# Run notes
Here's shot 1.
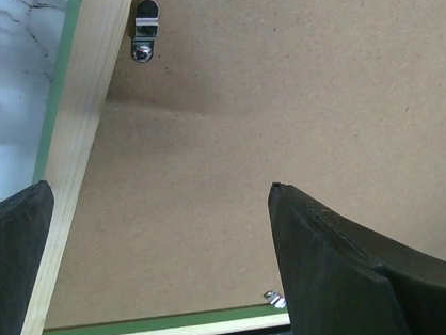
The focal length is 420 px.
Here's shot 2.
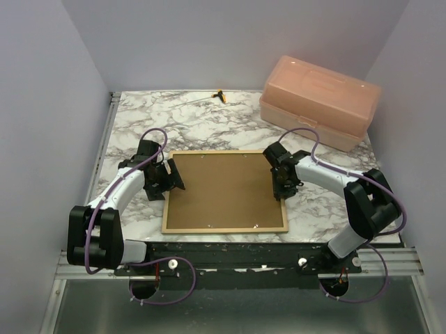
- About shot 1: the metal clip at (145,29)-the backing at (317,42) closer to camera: the metal clip
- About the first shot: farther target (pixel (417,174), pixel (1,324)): pixel (417,174)
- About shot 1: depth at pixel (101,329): 23.8 cm
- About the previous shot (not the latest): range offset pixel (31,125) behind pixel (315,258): 4.9 cm
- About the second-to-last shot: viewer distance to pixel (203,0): 14.6 cm
